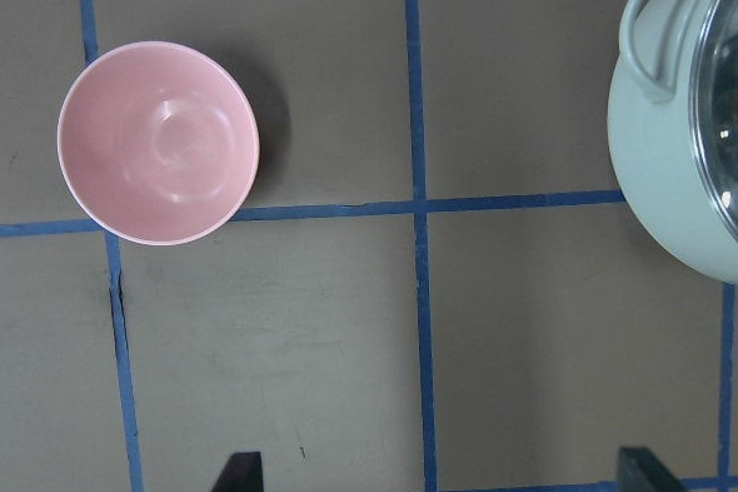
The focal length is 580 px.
What move in the plane at right angles to the fingers makes the tool tip face the pot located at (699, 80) head-on? Tell me briefly. Approximately 15.0 cm right and 13.3 cm up.
What's the approach distance from the fingertips to the pot? Tell me briefly. 15.6 cm in the pointing direction.
